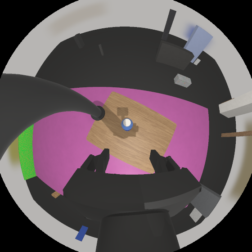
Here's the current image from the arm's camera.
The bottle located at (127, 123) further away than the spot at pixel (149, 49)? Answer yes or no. no
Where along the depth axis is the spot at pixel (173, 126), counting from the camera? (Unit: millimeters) 472 millimeters
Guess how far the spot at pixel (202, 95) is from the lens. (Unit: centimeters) 134 centimeters
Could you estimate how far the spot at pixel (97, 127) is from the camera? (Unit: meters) 0.48 meters
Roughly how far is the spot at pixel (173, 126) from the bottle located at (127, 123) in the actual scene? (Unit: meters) 0.33 meters
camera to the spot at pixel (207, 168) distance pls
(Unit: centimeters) 115 centimeters
